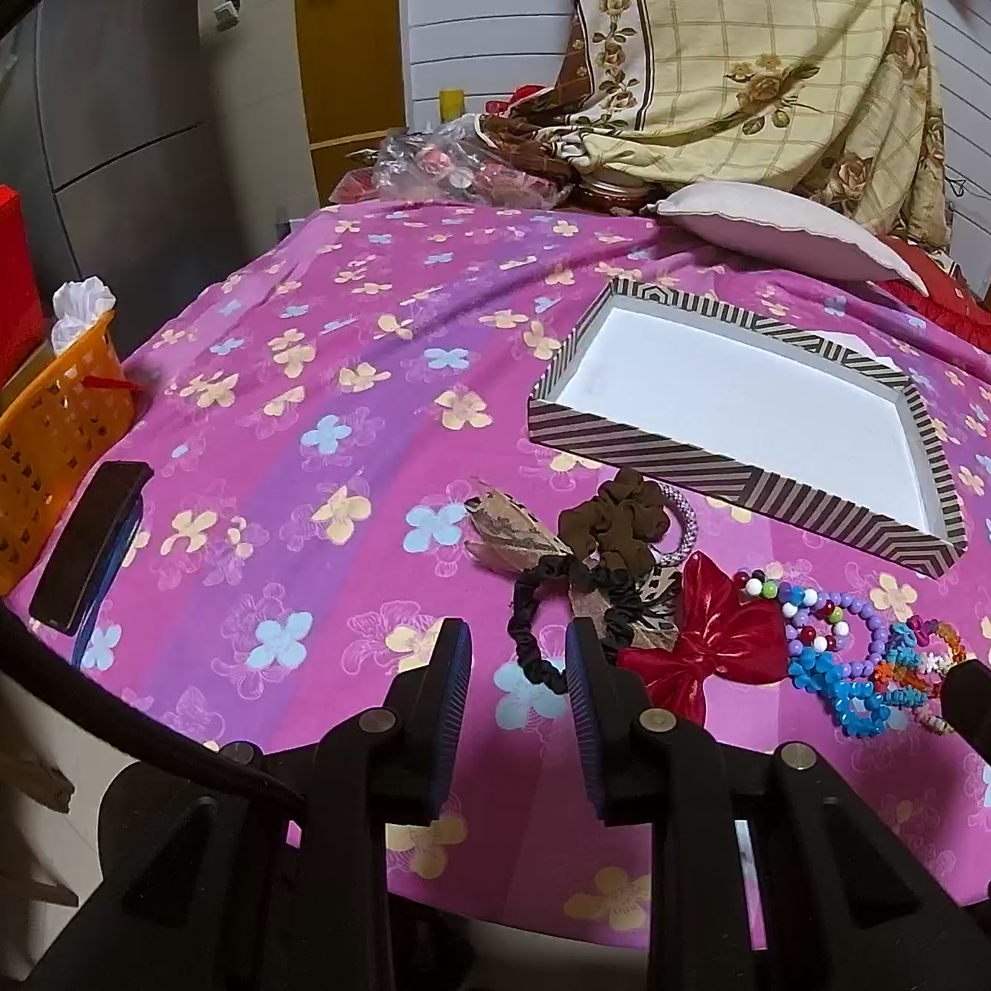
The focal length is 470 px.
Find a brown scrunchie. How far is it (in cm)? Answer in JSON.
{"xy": [619, 524], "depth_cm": 24.5}
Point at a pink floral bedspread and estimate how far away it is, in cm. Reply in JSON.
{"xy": [335, 393], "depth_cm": 35.2}
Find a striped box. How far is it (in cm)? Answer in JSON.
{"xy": [564, 428], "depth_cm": 29.5}
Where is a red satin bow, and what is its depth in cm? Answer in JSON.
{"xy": [729, 638], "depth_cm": 20.8}
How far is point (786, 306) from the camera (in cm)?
48.4
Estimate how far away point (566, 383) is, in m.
0.352
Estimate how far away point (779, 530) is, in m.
0.270
